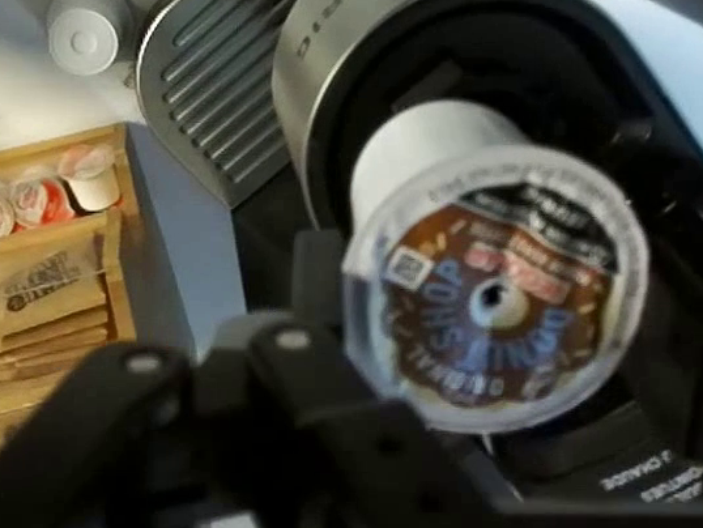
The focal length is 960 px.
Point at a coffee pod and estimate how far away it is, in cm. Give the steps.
Location: (499, 246)
Endpoints: (346, 257), (645, 283)
Size in pixels = √((645 − 346)² + (283 − 257)²) = 300 px
Physical size ≈ 4.9 cm
Distance = focal length × physical size / size in pixels = 960 × 4.9 / 300 = 15.7 cm
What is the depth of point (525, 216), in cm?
15.0
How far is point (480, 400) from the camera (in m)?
0.159
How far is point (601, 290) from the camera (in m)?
0.155
